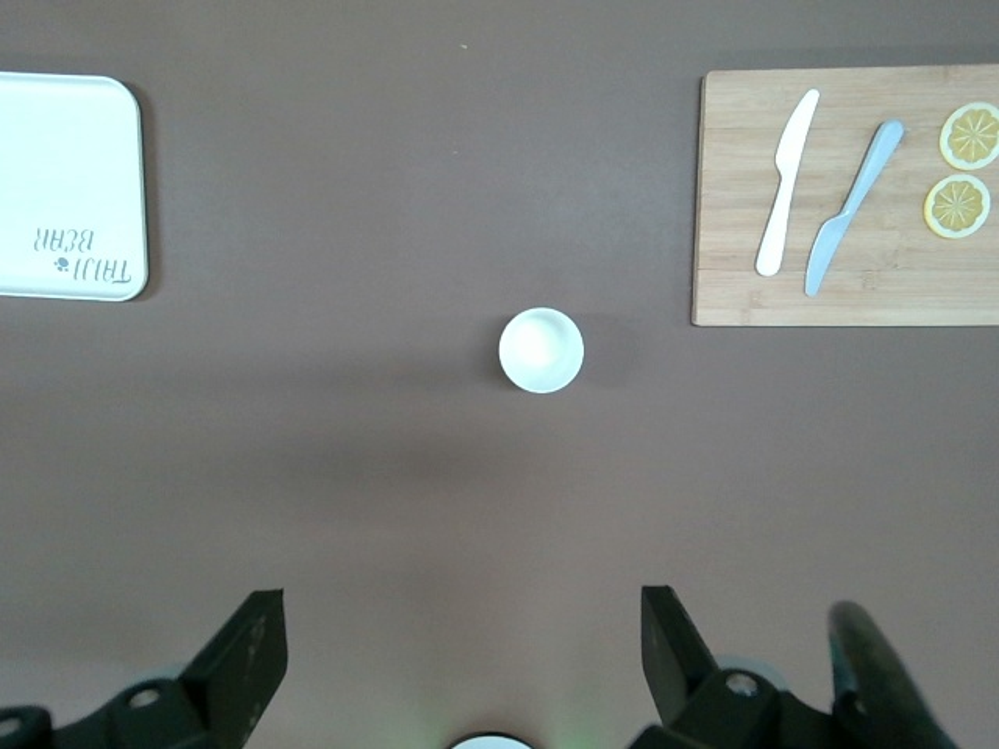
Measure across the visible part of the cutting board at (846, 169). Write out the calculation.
Physical size ~ 23.7 cm
Edges: (846, 69), (846, 325)
Size in the image = 325 - 69 = 256 px
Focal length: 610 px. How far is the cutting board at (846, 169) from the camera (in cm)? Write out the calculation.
Depth = focal length * physical size / size in the image = 610 * 23.7 / 256 = 56.5 cm
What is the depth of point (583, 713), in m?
0.69
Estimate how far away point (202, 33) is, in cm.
58.4
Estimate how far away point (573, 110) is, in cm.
58.0
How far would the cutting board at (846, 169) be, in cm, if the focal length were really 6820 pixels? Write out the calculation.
Depth = focal length * physical size / size in the image = 6820 * 23.7 / 256 = 631.4 cm
